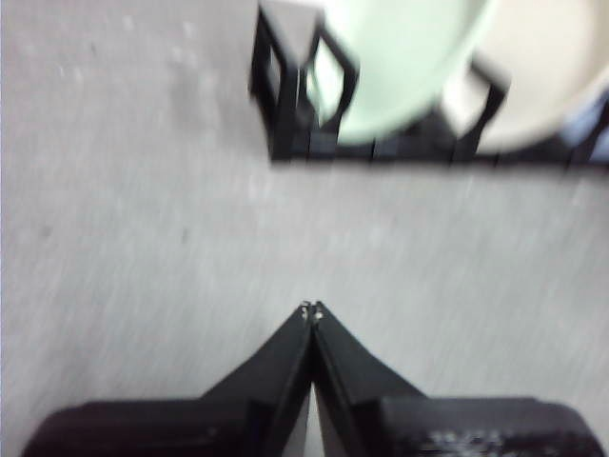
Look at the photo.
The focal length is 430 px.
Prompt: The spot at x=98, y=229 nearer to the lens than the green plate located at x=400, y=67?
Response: Yes.

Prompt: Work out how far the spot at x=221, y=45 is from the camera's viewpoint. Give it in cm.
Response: Approximately 47.2 cm.

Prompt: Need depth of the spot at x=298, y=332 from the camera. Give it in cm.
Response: Approximately 10.7 cm.

